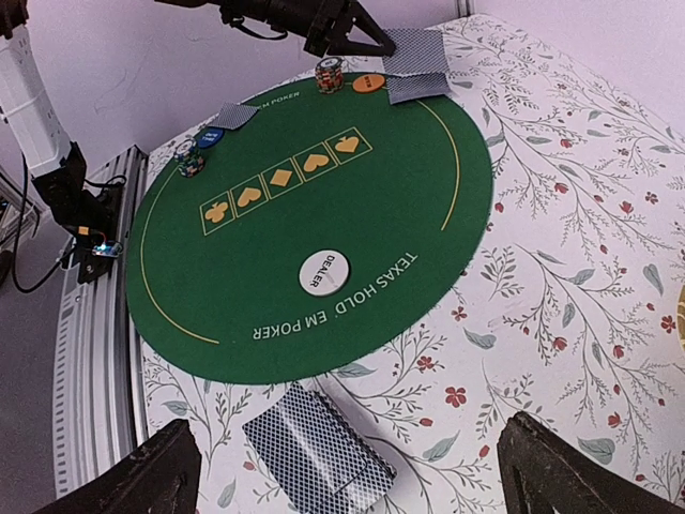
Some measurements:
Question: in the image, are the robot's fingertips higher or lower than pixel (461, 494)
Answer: In the image, the robot's fingertips appear higher than pixel (461, 494).

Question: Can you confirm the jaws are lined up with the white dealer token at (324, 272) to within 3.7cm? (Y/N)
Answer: N.

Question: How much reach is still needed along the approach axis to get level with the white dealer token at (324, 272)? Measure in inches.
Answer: Roughly 9.2in.

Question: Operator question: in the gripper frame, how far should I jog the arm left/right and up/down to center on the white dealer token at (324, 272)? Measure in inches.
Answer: The gripper should go 0.7in to the left and 2.8in down.

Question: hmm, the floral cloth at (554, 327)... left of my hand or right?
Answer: The answer is right.

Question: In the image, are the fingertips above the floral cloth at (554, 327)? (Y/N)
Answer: N.

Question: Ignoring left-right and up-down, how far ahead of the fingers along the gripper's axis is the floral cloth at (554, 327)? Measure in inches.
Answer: It's 5.7in.

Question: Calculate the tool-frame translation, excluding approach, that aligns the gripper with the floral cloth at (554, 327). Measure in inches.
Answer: To line the gripper up with the floral cloth at (554, 327) in its own frame, it should move 6.6in to the right and 2.9in down.

